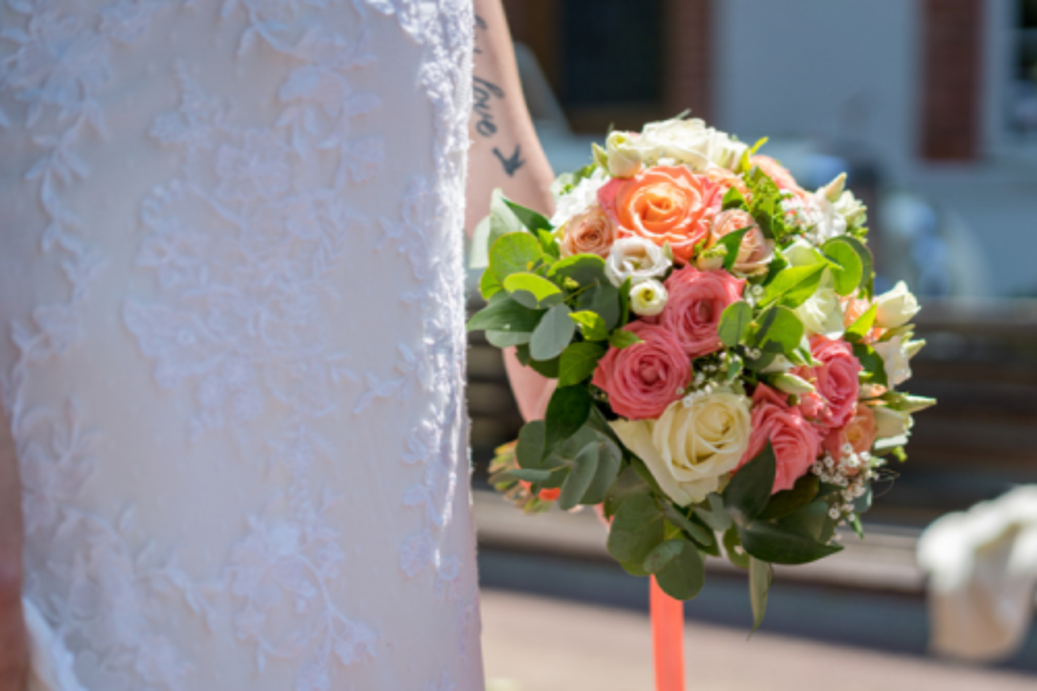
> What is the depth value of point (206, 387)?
77.2 cm.
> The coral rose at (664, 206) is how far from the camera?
89.0 cm.
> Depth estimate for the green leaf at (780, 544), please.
87.3 cm.
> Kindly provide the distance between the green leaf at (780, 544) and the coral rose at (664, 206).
19.9 cm.
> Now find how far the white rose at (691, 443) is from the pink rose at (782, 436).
5.1 cm.
